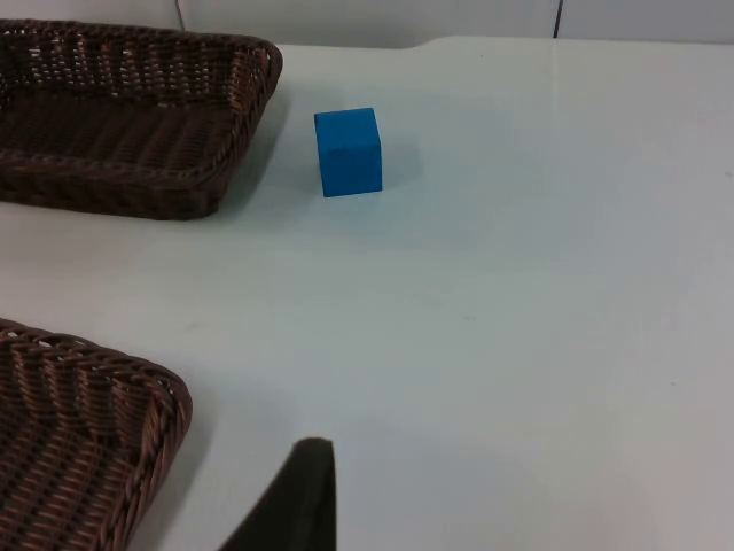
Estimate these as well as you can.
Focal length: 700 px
Which one is more in the foreground, the surface at x=585, y=255 or the surface at x=382, y=29?
Options: the surface at x=585, y=255 | the surface at x=382, y=29

the surface at x=585, y=255

Estimate depth: the surface at x=301, y=468.
Options: 0.057 m | 0.102 m | 0.185 m

0.102 m

Say the depth of the blue cube at x=348, y=153.
Options: 0.549 m | 1.138 m

0.549 m

What's the z-distance of the surface at x=282, y=354 from the camera?
Options: 0.268 m | 0.479 m

0.479 m

Now determine: the surface at x=218, y=192 or the surface at x=122, y=85, which is farther from the camera?
Options: the surface at x=218, y=192 | the surface at x=122, y=85

the surface at x=122, y=85

Give me the range from the camera to the surface at x=601, y=441.
Options: 0.427 m | 0.783 m

0.427 m

